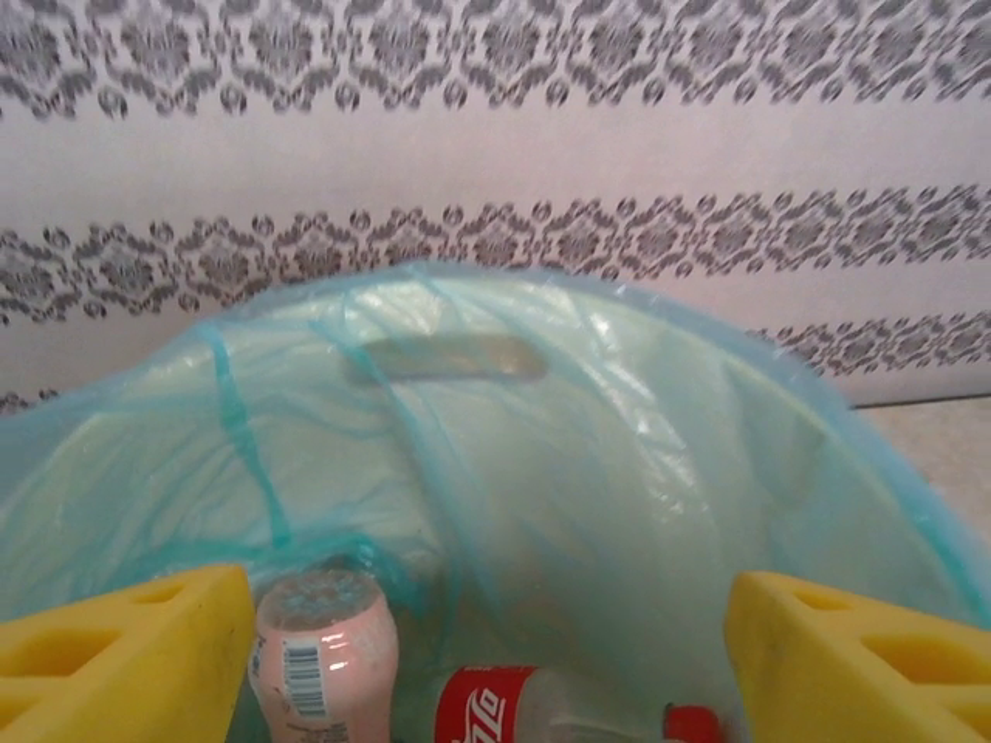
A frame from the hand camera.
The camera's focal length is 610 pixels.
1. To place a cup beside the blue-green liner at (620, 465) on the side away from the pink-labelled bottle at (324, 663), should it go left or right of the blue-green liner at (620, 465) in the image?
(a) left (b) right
b
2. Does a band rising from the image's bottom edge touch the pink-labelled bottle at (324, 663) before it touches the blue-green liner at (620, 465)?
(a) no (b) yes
b
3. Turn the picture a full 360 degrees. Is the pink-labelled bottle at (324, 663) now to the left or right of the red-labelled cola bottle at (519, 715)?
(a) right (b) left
b
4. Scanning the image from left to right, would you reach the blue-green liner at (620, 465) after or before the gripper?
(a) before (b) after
b
